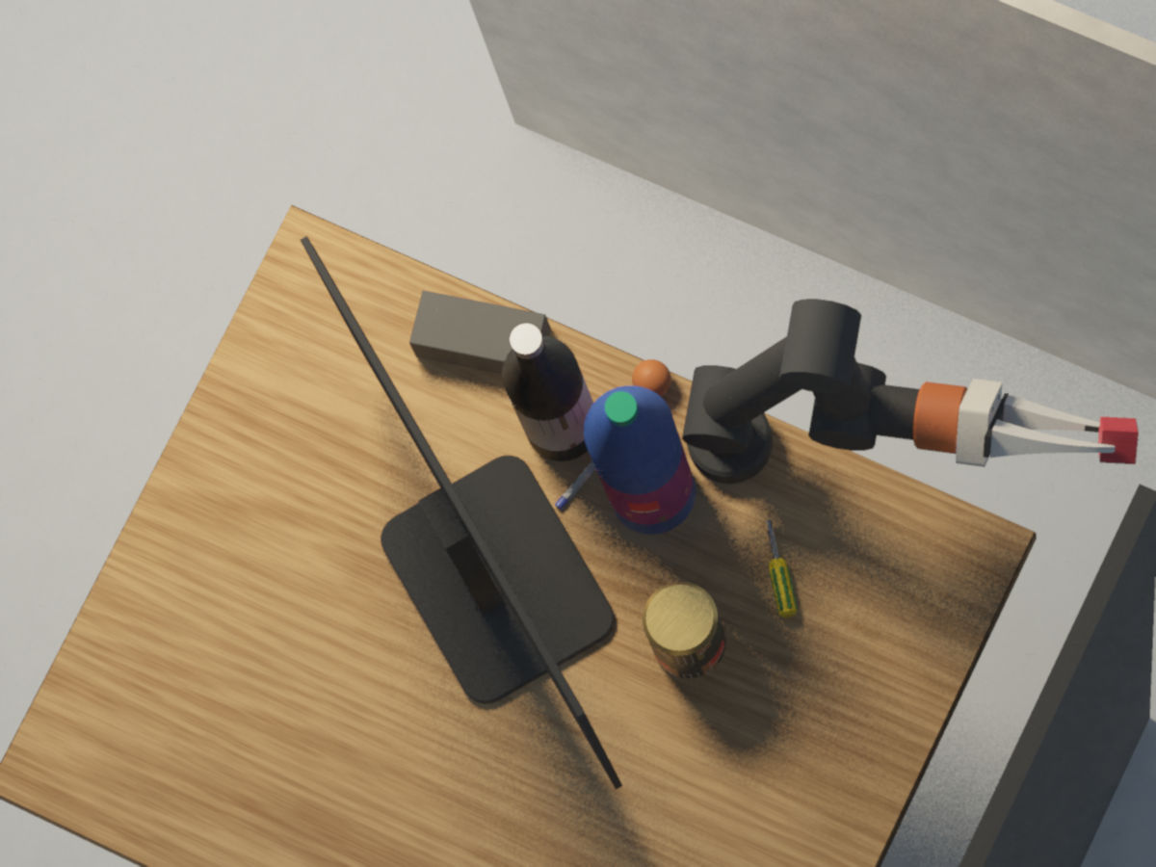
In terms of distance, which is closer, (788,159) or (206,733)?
(206,733)

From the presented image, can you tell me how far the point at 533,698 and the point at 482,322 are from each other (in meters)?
0.39

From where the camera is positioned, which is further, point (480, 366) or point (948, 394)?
point (480, 366)

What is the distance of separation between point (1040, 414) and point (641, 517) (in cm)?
42.4

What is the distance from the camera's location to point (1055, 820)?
456.3cm

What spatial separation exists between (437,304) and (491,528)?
0.23 meters

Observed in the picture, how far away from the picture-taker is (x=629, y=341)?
208.85 inches

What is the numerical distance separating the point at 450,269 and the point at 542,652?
1325 millimetres

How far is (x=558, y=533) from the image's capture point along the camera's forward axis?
454.2cm

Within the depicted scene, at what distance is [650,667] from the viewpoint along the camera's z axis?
450.3cm

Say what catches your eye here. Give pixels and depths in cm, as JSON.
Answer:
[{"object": "can", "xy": [684, 630], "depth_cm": 439.6}, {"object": "screwdriver", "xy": [780, 579], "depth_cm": 449.4}]

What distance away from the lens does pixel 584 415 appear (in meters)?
4.48

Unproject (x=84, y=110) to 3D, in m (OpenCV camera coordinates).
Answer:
(-0.598, -0.392, 5.463)

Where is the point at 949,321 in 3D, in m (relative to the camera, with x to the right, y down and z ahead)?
(0.434, -0.131, 5.267)

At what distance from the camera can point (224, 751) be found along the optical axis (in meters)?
4.53

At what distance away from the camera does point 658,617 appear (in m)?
4.40

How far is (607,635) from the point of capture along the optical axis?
4.51 meters

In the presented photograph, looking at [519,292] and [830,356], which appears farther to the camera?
[519,292]
